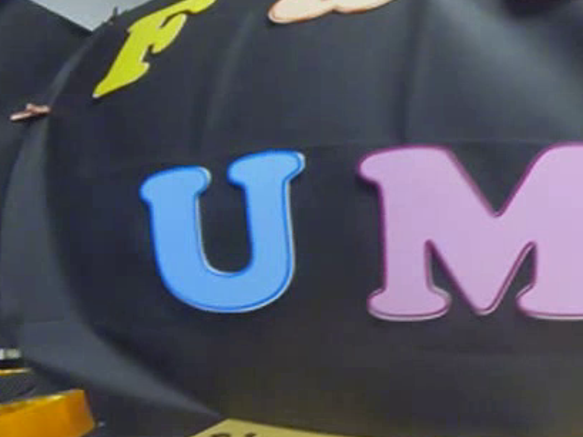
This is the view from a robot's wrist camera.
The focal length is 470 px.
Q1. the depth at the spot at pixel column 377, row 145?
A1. 65.7 centimetres

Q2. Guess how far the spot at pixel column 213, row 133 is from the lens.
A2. 79.5 centimetres

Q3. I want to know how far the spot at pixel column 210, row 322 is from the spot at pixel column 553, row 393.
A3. 61.5 centimetres

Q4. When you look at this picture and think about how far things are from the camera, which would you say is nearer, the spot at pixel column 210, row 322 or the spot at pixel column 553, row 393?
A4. The spot at pixel column 553, row 393

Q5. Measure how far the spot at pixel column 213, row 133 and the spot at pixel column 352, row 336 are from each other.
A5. 46.1 centimetres

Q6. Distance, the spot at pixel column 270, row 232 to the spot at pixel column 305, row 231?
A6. 6.2 centimetres

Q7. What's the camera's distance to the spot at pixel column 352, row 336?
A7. 68.9 centimetres

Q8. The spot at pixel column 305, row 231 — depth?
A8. 72.3 centimetres

